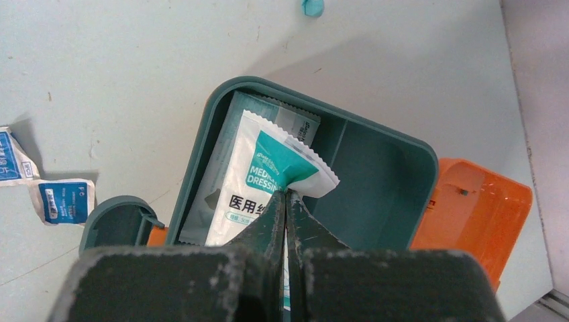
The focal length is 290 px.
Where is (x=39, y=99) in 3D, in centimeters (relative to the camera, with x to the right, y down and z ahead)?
(-20.2, -5.1, 23.3)

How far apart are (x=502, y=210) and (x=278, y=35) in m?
0.287

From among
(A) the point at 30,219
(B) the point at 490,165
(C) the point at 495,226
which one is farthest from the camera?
(B) the point at 490,165

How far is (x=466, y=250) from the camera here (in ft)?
1.011

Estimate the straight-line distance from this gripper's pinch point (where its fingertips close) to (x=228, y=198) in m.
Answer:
0.030

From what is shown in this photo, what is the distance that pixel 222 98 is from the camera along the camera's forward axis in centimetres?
14.8

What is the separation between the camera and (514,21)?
330 millimetres

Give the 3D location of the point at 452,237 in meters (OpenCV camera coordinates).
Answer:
(0.175, 0.080, 0.303)

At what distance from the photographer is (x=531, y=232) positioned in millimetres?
425

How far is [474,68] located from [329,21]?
0.631ft

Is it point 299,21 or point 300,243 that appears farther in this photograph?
point 299,21

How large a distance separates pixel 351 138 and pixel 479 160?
10.85 inches

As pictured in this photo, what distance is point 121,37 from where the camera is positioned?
0.786ft

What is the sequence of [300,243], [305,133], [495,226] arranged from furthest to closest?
[495,226], [305,133], [300,243]

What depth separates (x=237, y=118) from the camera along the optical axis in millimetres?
165

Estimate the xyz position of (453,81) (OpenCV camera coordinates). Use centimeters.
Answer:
(19.6, -9.5, 33.6)

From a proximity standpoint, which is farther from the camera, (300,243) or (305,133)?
(305,133)

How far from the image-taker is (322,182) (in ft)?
0.465

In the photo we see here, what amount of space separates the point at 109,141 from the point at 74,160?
0.109ft

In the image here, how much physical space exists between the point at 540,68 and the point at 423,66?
138 mm

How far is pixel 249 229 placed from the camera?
0.306ft

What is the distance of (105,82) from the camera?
0.243 m

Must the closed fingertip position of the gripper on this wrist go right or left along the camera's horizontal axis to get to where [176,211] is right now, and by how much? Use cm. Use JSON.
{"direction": "left", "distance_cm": 5.8}

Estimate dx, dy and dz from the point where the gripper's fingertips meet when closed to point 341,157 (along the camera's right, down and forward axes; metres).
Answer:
(0.037, -0.020, 0.044)

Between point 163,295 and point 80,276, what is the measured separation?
10 millimetres

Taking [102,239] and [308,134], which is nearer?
[102,239]

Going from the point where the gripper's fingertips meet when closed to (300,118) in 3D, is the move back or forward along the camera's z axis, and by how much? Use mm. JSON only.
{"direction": "forward", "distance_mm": 31}
